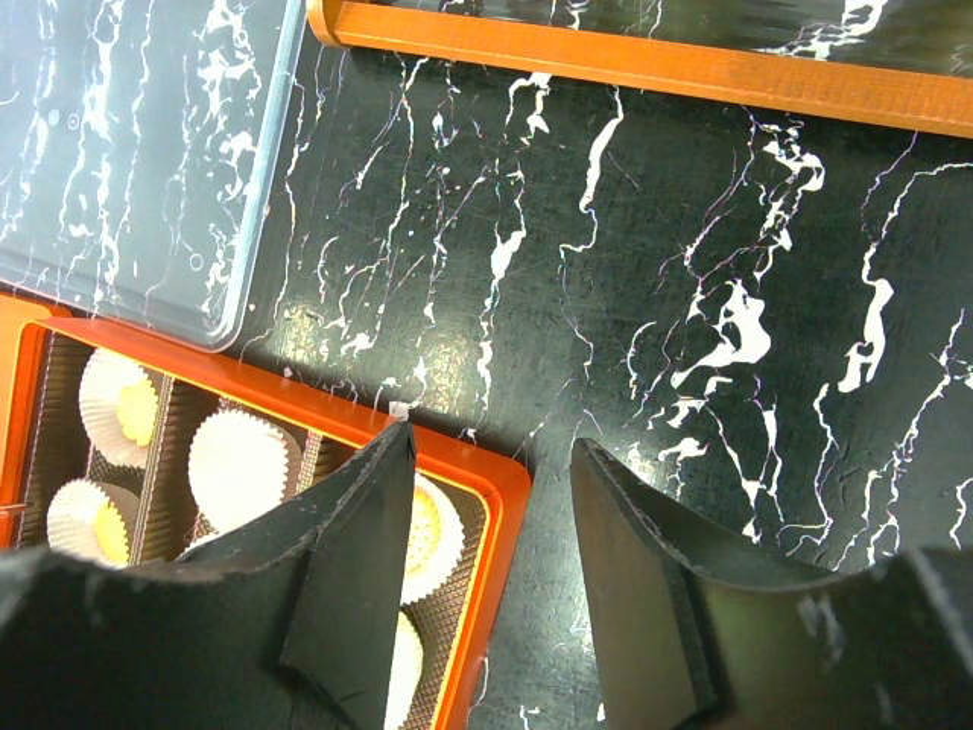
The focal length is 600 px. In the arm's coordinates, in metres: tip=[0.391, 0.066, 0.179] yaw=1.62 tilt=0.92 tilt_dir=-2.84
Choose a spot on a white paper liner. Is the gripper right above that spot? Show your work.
White paper liner: at (245, 460)
Going straight down, the gripper lands at: (592, 411)
Gap right in the image: about -0.192 m
Gap up in the image: about -0.028 m
Image right, in the arm's axes = (cos(yaw), sin(yaw)) = (cos(1.62), sin(1.62)) = (-0.049, 0.999)
Image up, in the arm's axes = (-sin(yaw), cos(yaw)) = (-0.999, -0.049)
Move = gap right * image right + gap up * image up = -0.192 * (-0.049, 0.999) + (-0.028) * (-0.999, -0.049) = (0.037, -0.190) m
Goal = tip + move = (0.391, 0.066) + (0.037, -0.190) = (0.428, -0.124) m
Length of the move = sqrt(0.037^2 + (-0.190)^2) = 0.194 m
Lined up (within 0.02 m)? 0.194 >= 0.02, so no
